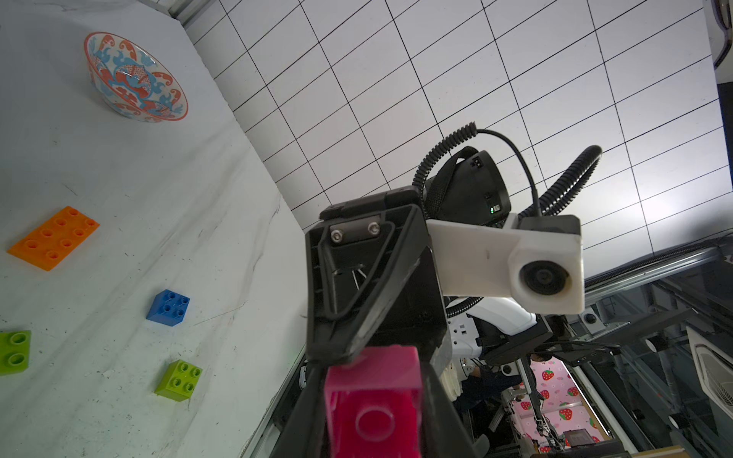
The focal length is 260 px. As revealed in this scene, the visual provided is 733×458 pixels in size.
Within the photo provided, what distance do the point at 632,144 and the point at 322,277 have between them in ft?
2.557

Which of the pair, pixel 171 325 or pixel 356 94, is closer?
pixel 171 325

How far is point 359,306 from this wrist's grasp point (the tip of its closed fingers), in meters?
0.025

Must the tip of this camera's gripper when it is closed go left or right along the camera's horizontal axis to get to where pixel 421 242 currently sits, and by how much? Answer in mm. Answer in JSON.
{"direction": "right", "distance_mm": 21}

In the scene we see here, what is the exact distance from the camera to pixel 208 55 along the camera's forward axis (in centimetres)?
64.0

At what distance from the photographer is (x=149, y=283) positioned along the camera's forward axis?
33.1 centimetres

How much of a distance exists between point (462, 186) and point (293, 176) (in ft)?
1.898

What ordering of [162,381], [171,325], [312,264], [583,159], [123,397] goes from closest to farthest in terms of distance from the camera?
[312,264]
[583,159]
[123,397]
[162,381]
[171,325]

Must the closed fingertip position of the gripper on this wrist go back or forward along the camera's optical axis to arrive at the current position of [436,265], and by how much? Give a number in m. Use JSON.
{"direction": "forward", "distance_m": 0.067}

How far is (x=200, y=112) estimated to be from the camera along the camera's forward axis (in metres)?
0.531

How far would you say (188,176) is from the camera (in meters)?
0.445

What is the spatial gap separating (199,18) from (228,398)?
77.7 centimetres

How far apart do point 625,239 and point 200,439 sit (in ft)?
3.009

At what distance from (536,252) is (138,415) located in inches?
16.00

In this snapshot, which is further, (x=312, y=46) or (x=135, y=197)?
(x=312, y=46)

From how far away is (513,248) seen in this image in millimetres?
139

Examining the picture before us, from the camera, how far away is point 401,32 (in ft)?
1.885

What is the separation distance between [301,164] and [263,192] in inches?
5.00

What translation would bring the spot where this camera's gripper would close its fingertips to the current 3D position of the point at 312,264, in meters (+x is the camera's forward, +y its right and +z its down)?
(0.027, -0.032, -0.035)

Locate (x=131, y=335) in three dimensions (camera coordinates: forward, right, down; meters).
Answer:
(0.294, -0.285, 0.113)

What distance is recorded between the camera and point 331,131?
2.148ft

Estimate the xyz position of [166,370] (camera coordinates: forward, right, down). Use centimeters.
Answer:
(31.1, -25.9, 15.9)

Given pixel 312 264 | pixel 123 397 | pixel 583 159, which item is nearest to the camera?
pixel 312 264

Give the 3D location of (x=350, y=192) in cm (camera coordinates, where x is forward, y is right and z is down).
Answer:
(69.5, -7.7, -9.5)

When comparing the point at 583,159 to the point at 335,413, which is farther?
the point at 583,159

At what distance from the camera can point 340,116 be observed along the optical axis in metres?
0.641

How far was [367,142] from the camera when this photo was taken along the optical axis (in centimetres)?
65.1
